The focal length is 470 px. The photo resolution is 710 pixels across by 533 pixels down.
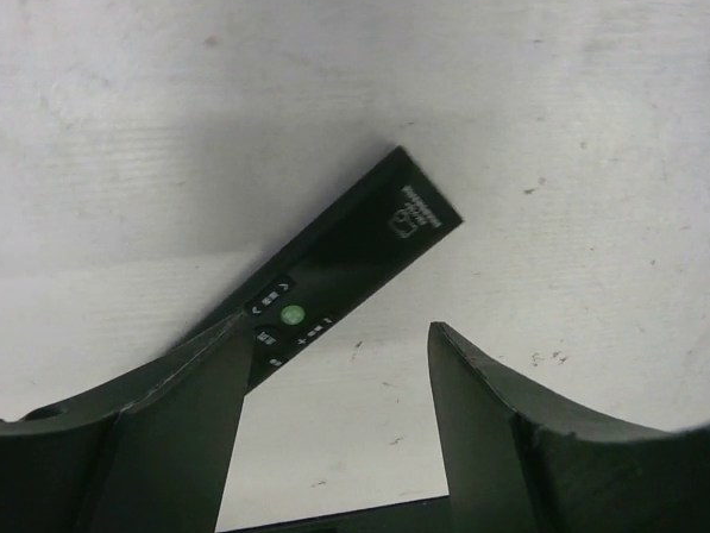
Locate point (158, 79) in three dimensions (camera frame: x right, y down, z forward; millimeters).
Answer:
(-58, -56, 139)

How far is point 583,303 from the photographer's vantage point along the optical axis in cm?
22.5

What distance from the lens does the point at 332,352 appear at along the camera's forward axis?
21.3cm

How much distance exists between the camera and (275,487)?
0.859 feet

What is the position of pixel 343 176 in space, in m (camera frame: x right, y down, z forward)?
(-0.004, -0.032, 0.167)

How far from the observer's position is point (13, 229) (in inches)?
6.14

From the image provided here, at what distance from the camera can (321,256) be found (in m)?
0.168

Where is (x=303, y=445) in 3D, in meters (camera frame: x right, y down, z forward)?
(-0.027, 0.095, 0.246)

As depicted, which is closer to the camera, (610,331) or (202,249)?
(202,249)

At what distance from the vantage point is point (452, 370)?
0.113 meters

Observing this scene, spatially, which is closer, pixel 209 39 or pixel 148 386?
pixel 148 386

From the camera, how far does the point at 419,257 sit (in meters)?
0.192

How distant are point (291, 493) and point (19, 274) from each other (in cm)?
18.5

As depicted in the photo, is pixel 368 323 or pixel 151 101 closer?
pixel 151 101

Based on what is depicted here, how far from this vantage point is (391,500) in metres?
0.292

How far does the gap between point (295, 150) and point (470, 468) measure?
4.40 inches

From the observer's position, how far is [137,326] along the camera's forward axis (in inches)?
7.33

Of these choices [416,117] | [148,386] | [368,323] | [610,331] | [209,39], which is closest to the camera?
[148,386]

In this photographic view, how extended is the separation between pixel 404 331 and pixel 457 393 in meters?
0.106

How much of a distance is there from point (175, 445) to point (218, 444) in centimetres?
2.9

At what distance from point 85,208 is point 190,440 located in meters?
0.099

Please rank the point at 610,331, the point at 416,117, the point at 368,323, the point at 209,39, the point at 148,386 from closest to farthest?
the point at 148,386 → the point at 209,39 → the point at 416,117 → the point at 368,323 → the point at 610,331

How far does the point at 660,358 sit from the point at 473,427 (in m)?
0.225
